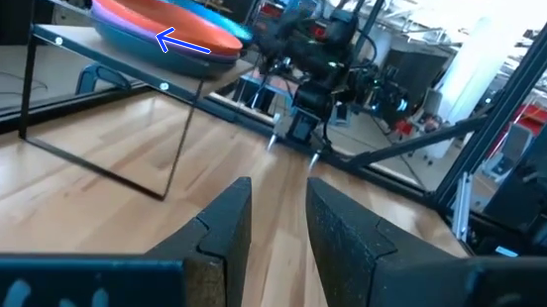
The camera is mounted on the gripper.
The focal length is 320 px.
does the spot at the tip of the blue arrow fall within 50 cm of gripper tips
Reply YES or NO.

YES.

